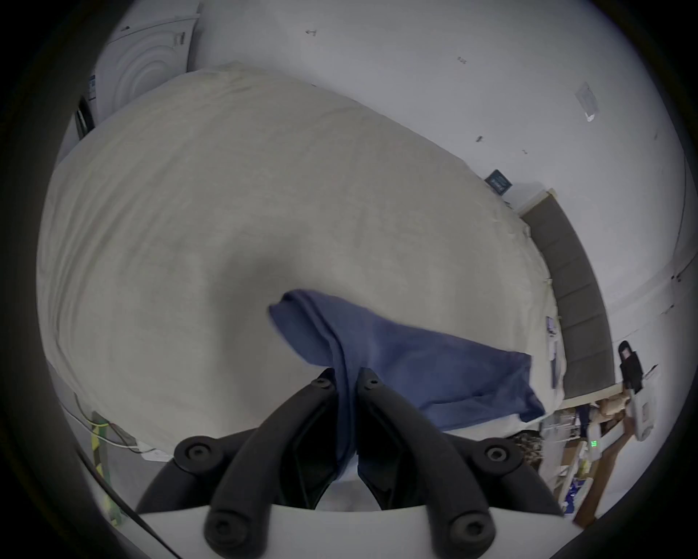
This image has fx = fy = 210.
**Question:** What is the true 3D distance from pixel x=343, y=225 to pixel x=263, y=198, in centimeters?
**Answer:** 13.6 cm

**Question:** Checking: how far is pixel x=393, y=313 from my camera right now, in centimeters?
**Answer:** 30.6 cm

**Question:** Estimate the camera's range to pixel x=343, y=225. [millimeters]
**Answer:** 331 mm

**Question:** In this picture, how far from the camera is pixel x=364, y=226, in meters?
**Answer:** 0.349 m

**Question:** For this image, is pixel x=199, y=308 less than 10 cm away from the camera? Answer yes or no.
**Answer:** no

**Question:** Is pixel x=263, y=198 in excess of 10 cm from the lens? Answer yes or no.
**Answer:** yes

